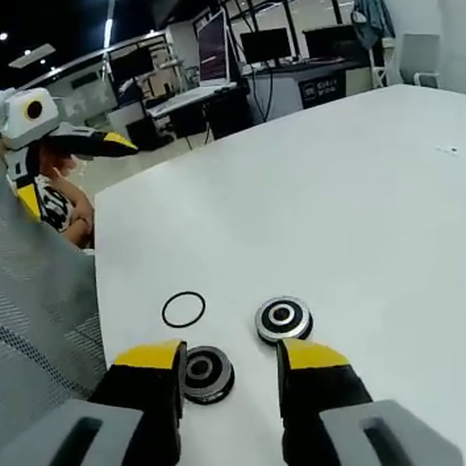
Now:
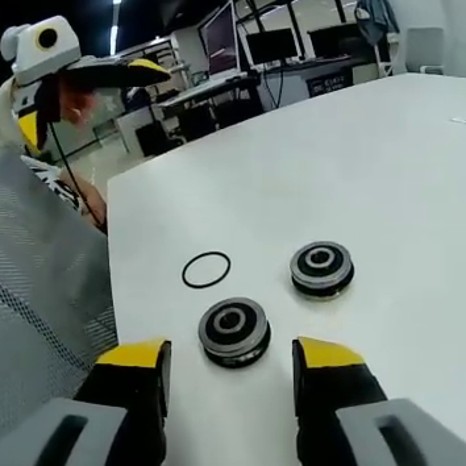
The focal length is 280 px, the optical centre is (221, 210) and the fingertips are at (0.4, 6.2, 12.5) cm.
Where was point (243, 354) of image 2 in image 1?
[212, 394]
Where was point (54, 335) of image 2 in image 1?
[52, 366]
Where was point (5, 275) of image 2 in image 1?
[2, 313]
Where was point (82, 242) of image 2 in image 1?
[69, 267]
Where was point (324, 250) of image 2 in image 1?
[285, 307]
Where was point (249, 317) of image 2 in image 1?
[216, 364]
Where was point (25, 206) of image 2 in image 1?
[15, 237]
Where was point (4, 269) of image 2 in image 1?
[1, 306]
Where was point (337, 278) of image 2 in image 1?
[295, 335]
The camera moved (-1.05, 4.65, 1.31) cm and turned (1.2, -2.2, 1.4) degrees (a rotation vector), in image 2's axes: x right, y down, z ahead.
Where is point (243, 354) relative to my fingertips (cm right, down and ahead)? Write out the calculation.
Match in image 1: (212, 394)
Lens distortion: too large to triangulate
Estimated depth ≈ 13.9 cm
Right of the camera ≈ 1.2 cm
Down from the camera ≈ 7.9 cm
Offset = (right, down, depth) − fingertips = (1.2, 7.9, 13.9) − (0.4, 6.2, 12.5) = (0.8, 1.7, 1.4) cm
Would the fingertips close on that exact spot? maybe
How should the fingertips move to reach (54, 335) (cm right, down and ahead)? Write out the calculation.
Match in image 1: (52, 366)
Lens distortion: too large to triangulate
Estimated depth ≈ 17.2 cm
Right of the camera ≈ -12.9 cm
Down from the camera ≈ 9.6 cm
Offset = (right, down, depth) − fingertips = (-12.9, 9.6, 17.2) − (0.4, 6.2, 12.5) = (-13.3, 3.4, 4.7) cm
Would the fingertips close on that exact spot? no
